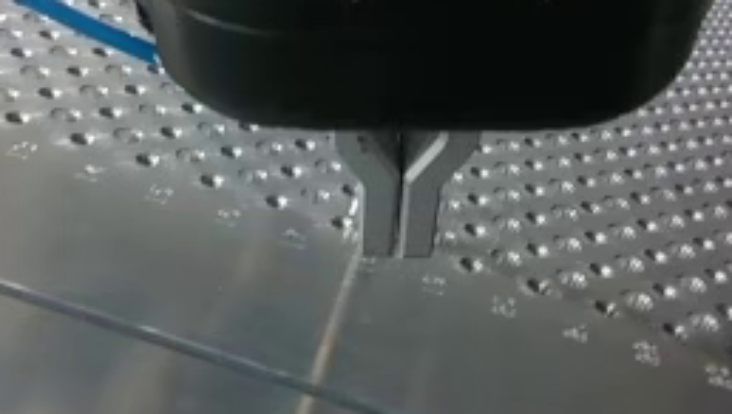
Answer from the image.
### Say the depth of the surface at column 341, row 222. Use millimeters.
Relative to the camera, the surface at column 341, row 222 sits at a depth of 254 millimeters.

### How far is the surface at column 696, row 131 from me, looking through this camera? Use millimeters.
The surface at column 696, row 131 has a depth from the camera of 397 millimeters.

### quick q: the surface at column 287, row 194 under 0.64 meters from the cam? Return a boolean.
True

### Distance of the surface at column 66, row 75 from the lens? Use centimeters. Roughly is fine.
The surface at column 66, row 75 appears at a camera distance of 28 centimeters.

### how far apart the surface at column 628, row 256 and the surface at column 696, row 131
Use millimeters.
Taking depth into account, the surface at column 628, row 256 and the surface at column 696, row 131 are 141 millimeters apart.

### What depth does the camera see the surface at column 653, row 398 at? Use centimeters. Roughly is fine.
The estimated depth of the surface at column 653, row 398 from the camera is 22 centimeters.

